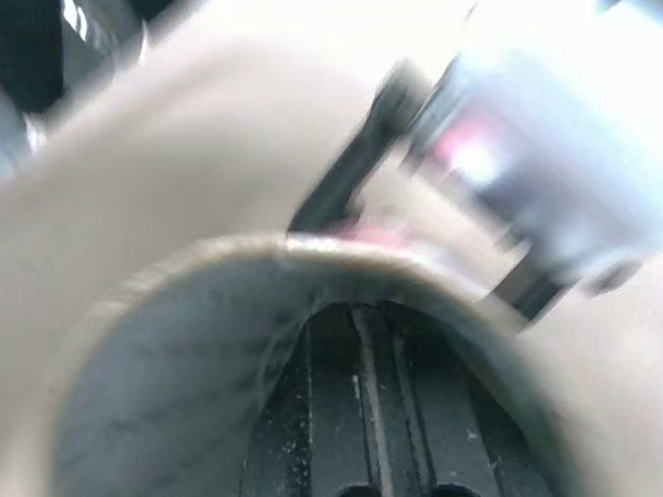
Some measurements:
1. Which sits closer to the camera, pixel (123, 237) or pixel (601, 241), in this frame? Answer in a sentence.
Comparing how far pixel (123, 237) and pixel (601, 241) are from the camera, the nearer is pixel (601, 241).
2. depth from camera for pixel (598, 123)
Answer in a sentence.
The z-distance from the camera to pixel (598, 123) is 0.078 meters.
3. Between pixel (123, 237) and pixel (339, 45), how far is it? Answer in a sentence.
Going straight from pixel (339, 45) to pixel (123, 237) covers 0.139 meters.
